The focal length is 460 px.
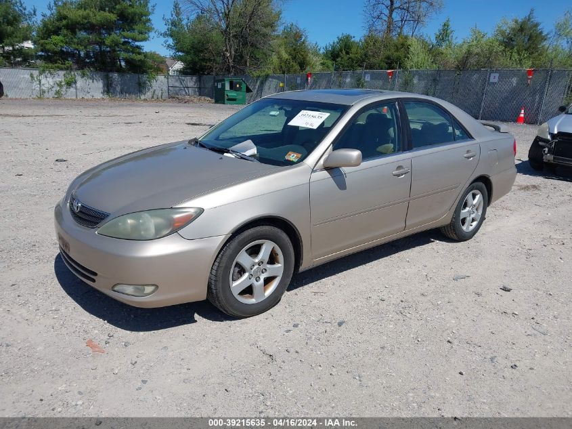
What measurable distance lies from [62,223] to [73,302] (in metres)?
0.63

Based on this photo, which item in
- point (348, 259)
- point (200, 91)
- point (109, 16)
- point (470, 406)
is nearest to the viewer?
point (470, 406)

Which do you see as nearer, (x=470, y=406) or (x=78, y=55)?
(x=470, y=406)

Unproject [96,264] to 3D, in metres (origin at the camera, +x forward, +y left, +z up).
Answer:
(3.12, 1.28, -0.34)

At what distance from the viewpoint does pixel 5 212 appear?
5.58 m

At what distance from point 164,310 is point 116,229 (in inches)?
33.1

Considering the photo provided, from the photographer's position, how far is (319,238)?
376 cm

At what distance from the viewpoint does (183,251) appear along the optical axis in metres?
3.04

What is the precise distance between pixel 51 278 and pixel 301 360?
2343 millimetres

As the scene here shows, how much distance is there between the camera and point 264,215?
3334 millimetres

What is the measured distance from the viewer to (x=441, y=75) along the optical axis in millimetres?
23141

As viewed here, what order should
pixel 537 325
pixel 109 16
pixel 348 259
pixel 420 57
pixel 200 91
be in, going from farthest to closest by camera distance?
pixel 200 91, pixel 109 16, pixel 420 57, pixel 348 259, pixel 537 325

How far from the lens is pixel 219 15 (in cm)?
3950

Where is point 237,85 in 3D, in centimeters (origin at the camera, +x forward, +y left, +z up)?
(3322, 351, 931)

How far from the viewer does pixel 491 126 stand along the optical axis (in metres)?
6.23

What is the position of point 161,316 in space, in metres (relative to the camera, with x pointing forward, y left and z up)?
(3.51, 0.95, -0.78)

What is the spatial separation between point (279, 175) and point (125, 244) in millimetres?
1211

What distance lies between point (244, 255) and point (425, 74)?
23099mm

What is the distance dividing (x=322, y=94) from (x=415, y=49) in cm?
2812

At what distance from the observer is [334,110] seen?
416cm

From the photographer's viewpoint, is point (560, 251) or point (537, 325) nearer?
point (537, 325)

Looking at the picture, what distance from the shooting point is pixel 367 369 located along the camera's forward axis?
299 centimetres

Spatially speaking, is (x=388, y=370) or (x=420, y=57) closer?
(x=388, y=370)
